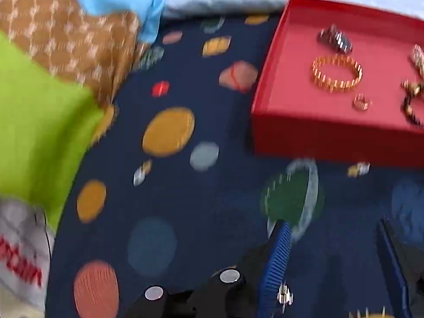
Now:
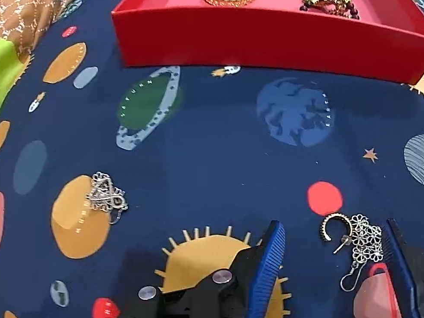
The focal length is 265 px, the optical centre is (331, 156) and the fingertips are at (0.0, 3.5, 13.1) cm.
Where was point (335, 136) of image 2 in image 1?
out of view
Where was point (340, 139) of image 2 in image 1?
out of view
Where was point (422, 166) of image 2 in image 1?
out of view
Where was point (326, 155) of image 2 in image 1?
out of view
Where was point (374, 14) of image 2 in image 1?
out of view
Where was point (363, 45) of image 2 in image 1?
out of view
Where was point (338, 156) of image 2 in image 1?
out of view
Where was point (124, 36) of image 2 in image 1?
[259, 131]
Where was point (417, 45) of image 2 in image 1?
out of view
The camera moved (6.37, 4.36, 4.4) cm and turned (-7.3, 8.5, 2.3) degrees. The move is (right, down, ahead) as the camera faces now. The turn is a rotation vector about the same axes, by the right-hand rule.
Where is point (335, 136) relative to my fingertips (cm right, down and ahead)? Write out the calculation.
In image 1: out of view, so can't triangulate
Estimated depth ≈ 16.7 cm
Right of the camera = (x − centre x) × depth / focal length = (335 − 331) × 16.7 / 265 = 0.3 cm
Down from the camera = (y − centre y) × depth / focal length = (136 − 156) × 16.7 / 265 = -1.3 cm
Offset = (right, down, depth) − fingertips = (0.3, -1.3, 16.7) − (0.0, 3.5, 13.1) = (0.3, -4.8, 3.6) cm
Between the fingers? no
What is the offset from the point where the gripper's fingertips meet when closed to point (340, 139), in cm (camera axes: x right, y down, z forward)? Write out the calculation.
In image 1: out of view, so can't triangulate
Estimated depth ≈ 16.7 cm
Right of the camera = (x − centre x) × depth / focal length = (340 − 331) × 16.7 / 265 = 0.6 cm
Down from the camera = (y − centre y) × depth / focal length = (139 − 156) × 16.7 / 265 = -1.1 cm
Offset = (right, down, depth) − fingertips = (0.6, -1.1, 16.7) − (0.0, 3.5, 13.1) = (0.6, -4.6, 3.6) cm
Between the fingers? no
